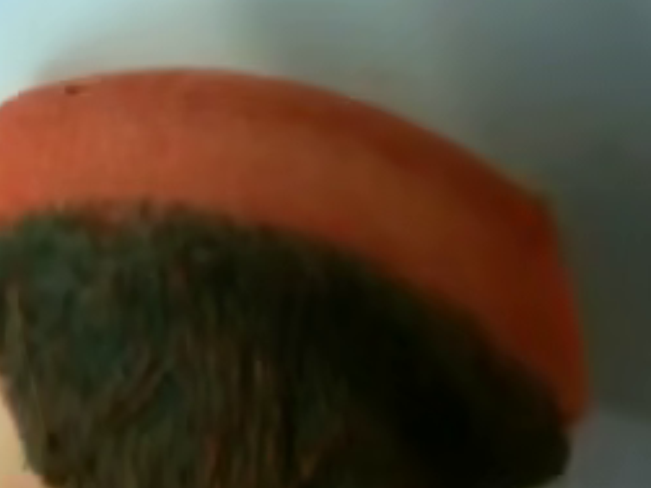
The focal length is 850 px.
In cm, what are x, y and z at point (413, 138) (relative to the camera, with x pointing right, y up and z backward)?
(0.9, 1.1, -8.8)

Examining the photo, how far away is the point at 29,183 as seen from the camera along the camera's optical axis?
82 mm

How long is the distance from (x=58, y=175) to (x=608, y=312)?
2.49 inches

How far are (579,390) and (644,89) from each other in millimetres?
35

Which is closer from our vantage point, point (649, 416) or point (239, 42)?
point (239, 42)

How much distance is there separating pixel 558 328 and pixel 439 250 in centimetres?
1.9

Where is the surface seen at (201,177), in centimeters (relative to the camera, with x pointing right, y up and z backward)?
(-1.3, 0.7, -8.4)

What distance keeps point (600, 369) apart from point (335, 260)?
3.7 centimetres

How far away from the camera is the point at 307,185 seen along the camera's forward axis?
86 mm

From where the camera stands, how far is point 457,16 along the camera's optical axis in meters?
0.086

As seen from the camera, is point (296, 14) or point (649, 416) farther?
point (649, 416)

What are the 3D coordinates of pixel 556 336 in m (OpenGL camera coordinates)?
(0.025, -0.010, -0.101)

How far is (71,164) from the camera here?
3.23 inches

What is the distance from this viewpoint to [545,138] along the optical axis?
92 millimetres

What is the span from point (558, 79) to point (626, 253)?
0.022 metres

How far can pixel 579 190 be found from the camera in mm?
95

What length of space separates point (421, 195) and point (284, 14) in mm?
23

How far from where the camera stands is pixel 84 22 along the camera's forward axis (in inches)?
3.08

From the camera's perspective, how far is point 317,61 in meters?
0.084

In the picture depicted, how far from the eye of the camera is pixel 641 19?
89 mm
